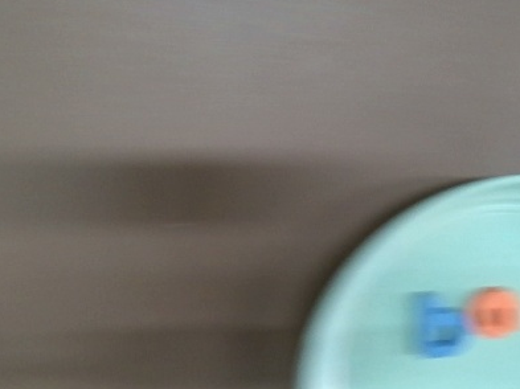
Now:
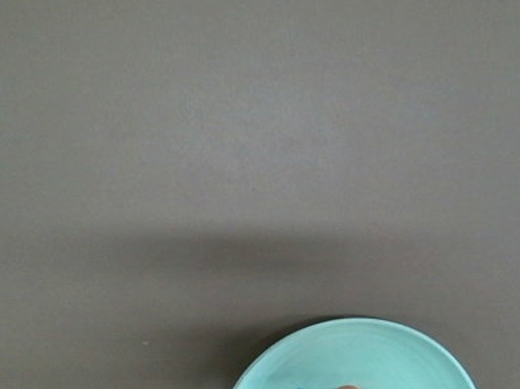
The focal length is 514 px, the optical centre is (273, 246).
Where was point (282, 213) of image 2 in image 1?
[406, 5]
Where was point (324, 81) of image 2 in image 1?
out of view
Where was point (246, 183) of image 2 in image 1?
out of view
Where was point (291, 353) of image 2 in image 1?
[413, 239]
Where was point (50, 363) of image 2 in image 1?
[22, 262]
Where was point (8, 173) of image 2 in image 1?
out of view
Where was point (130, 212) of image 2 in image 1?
out of view
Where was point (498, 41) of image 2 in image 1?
out of view
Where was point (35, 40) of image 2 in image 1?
out of view
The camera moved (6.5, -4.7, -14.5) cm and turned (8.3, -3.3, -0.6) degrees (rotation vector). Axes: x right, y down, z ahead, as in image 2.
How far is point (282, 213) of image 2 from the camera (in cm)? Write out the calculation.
Same point in image 1: (406, 5)
Lens distortion: small
Without the rotation = (406, 5) rotated by (-8.3, 3.3, 0.6) degrees = (432, 89)
Parallax in x = 432 - 282 = 150 px
Pixels from centre = 432 - 273 = 159 px
Depth = (focal length * move right - pixels from centre * move ahead) / parallax = (514 * 6.5 - 159 * (-14.5)) / 150 = (3341 - (-2305.5)) / 150 = 5646.5 / 150 = 37.6 cm
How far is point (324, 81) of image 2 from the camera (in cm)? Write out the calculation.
Same point in image 1: out of view, so can't triangulate
Depth ≈ 36.3 cm
